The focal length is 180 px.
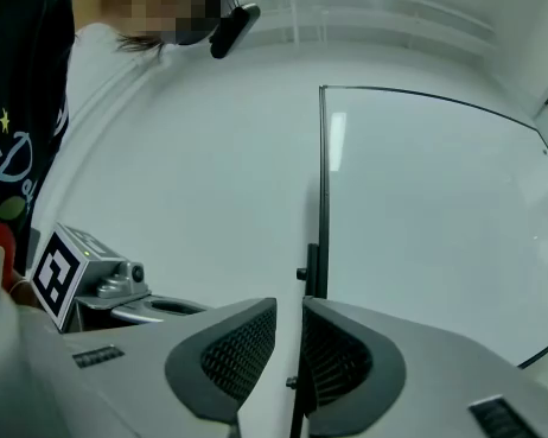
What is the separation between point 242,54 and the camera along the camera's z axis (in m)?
1.403

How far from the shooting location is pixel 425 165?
335 millimetres

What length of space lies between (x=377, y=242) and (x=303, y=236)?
1.181 feet

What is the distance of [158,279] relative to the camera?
0.697 m

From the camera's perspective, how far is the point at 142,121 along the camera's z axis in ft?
3.990

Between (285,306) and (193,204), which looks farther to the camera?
(193,204)

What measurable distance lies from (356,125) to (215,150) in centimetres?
73.1

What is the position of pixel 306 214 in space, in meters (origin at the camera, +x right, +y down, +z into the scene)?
(0.125, -0.018, 0.680)

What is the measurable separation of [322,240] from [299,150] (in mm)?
602

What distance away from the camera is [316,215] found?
0.669 meters

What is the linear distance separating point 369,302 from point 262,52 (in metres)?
2.061

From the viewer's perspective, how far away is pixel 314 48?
1.246 meters

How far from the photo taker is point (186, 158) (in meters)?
0.920

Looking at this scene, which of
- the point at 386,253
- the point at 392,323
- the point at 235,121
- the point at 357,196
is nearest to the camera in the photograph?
the point at 392,323

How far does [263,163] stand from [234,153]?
0.584ft

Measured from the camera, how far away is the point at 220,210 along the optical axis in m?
0.758

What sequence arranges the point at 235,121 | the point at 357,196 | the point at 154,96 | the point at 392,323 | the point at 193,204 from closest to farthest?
the point at 392,323 < the point at 357,196 < the point at 193,204 < the point at 235,121 < the point at 154,96

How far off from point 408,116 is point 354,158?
261mm

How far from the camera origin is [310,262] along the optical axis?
0.303 meters

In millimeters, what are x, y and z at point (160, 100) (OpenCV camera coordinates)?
(-1048, -1045, 1307)

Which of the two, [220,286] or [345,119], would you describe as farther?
[220,286]

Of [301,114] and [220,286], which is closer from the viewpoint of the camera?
[220,286]

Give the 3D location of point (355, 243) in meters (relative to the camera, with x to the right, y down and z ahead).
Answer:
(0.150, 0.048, 0.311)
